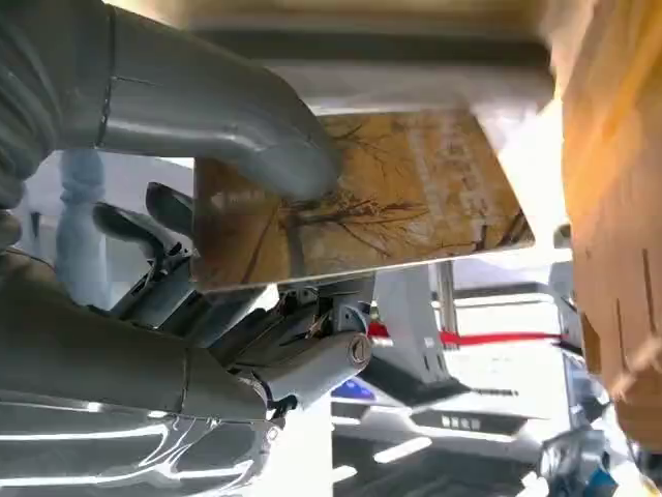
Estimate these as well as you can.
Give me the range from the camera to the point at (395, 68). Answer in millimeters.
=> 139 mm
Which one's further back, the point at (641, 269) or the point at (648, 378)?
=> The point at (648, 378)
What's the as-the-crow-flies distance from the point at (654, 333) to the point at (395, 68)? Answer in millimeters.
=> 103 mm
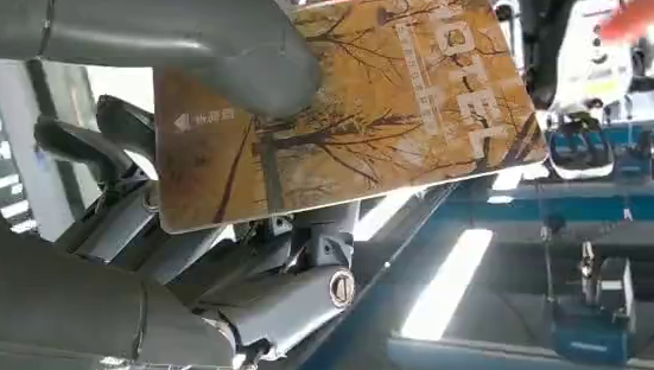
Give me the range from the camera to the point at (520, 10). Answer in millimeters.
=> 1781 mm
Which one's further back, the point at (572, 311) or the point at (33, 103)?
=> The point at (33, 103)
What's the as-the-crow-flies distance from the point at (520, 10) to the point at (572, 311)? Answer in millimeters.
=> 1160 mm
